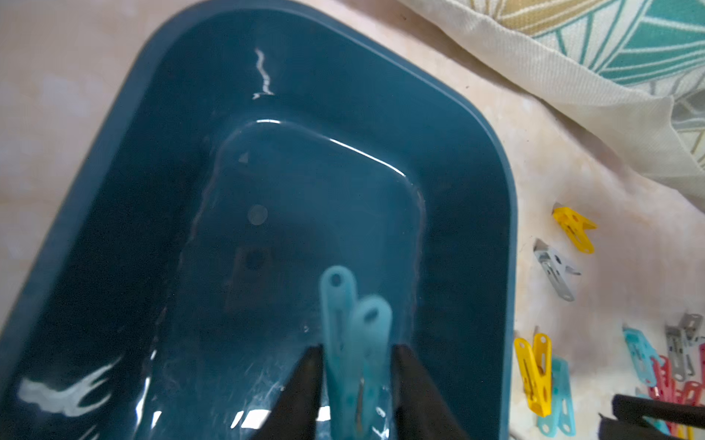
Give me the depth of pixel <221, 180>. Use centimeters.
13.2 cm

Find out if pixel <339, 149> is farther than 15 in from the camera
nope

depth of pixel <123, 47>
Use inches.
5.0 in

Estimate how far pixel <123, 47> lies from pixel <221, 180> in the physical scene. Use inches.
3.1 in

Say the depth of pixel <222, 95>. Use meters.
0.116 m

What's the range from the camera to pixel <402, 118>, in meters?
0.138 m

